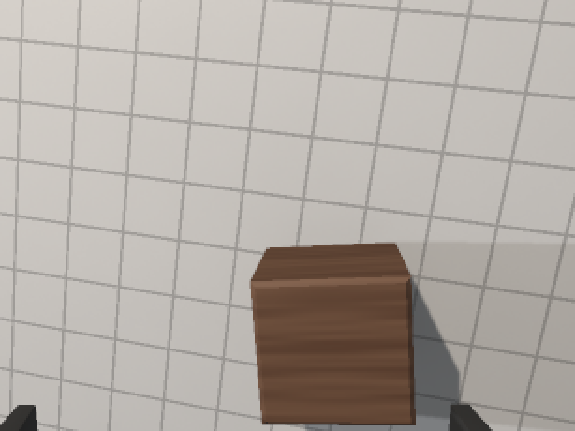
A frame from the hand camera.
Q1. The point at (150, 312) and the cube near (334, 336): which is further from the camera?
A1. the point at (150, 312)

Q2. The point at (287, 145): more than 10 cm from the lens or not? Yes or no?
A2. yes

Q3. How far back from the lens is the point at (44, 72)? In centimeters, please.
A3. approx. 14.0 cm

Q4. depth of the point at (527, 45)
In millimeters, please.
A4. approx. 131 mm

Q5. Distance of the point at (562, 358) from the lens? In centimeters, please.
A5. approx. 14.3 cm

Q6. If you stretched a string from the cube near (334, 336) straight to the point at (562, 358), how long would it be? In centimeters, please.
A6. approx. 6.5 cm

